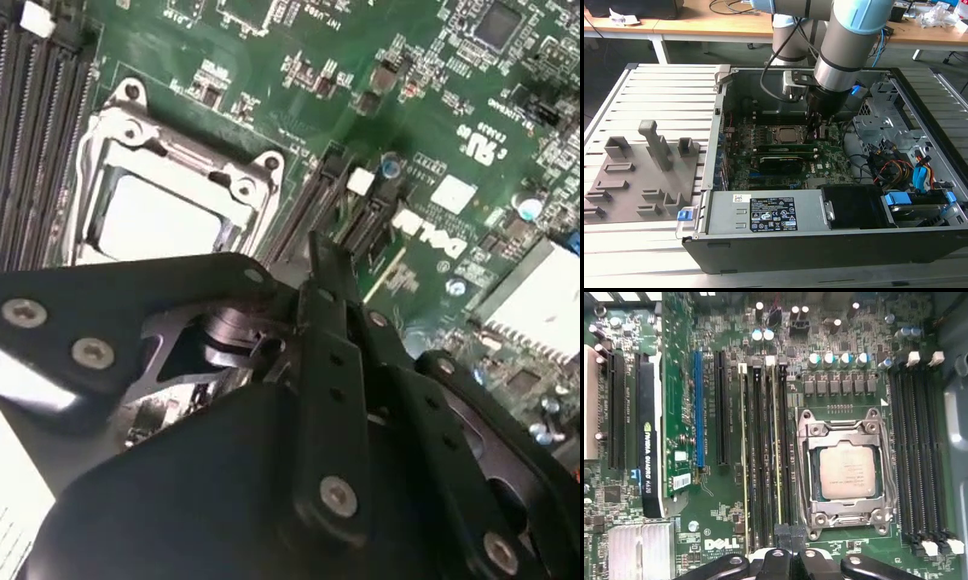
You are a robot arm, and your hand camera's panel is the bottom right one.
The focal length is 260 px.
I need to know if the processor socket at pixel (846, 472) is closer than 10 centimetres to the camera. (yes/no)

No

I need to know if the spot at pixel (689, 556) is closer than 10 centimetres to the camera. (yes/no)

No

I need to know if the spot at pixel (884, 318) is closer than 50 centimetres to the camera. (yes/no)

Yes

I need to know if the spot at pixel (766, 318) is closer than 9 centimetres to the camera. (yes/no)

No

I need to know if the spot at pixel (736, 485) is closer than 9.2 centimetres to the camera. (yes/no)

No

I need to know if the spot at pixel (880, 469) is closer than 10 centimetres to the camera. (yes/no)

No

